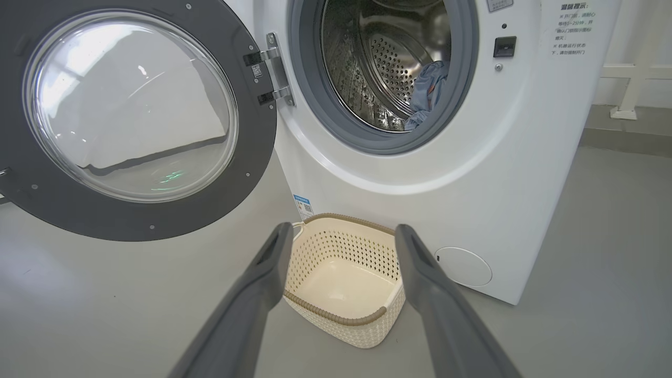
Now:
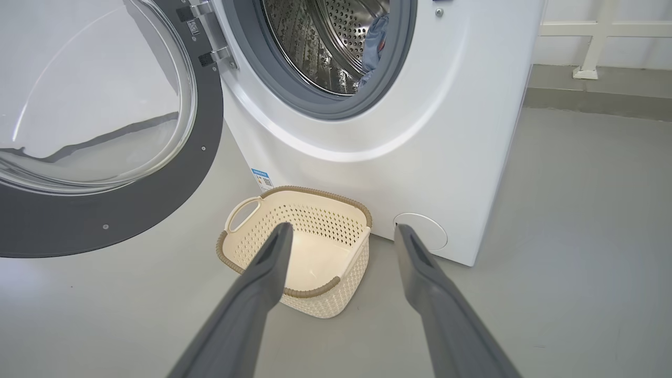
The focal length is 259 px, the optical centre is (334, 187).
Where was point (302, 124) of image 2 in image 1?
[350, 156]
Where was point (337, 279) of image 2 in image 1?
[383, 309]
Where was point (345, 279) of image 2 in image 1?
[389, 309]
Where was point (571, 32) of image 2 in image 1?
[609, 74]
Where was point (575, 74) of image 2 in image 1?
[613, 114]
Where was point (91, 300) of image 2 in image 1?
[133, 311]
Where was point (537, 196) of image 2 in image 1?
[580, 236]
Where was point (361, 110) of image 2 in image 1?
[411, 147]
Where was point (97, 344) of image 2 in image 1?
[138, 355]
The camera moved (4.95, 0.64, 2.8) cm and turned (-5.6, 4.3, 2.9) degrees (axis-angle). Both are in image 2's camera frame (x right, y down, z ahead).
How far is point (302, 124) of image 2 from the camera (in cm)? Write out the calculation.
Same point in image 1: (350, 156)
Lens distortion: small
Without the rotation = (350, 156) rotated by (5.6, -4.3, -2.9) degrees = (328, 130)
Shift in x = 328 - 302 = 26 px
Pixels from centre = 328 - 334 = -6 px
Depth = (focal length · move right - pixels from centre · move ahead) / shift = (259 · 4.95 - (-6) · 2.8) / 26 = (1282.05 - (-16.8)) / 26 = 1298.85 / 26 = 50.0 cm
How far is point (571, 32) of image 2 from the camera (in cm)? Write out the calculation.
Same point in image 1: (609, 74)
Lens distortion: too large to triangulate
Depth by eye ≈ 73.9 cm
